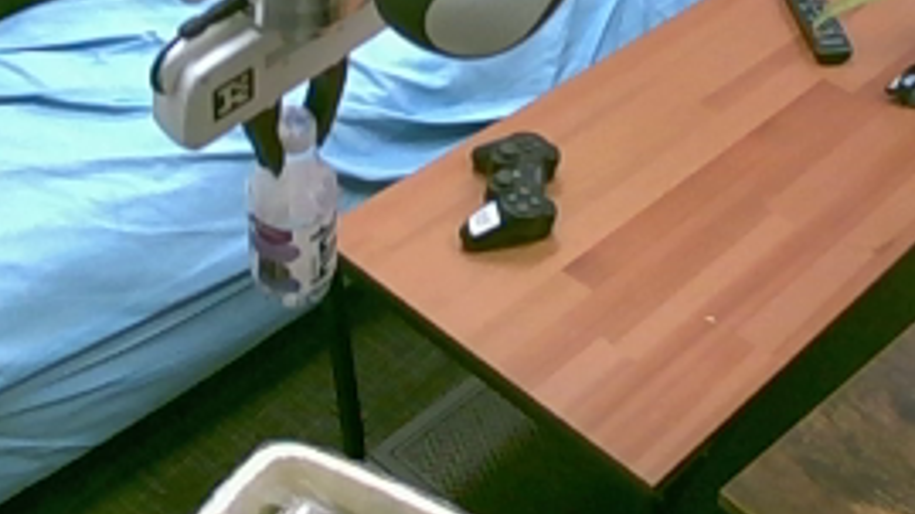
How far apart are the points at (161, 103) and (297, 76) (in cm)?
9.1
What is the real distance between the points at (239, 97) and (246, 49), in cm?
4.1
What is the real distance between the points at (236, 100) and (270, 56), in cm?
3.4
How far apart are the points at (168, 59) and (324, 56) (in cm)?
12.5
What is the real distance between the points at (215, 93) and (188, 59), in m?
0.032
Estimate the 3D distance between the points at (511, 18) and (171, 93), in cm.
23.3
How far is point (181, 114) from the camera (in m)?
0.813
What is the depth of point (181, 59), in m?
0.796
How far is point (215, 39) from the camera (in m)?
0.805
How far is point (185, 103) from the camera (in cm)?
80.6
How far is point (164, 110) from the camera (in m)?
0.825
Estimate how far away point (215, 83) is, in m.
0.812
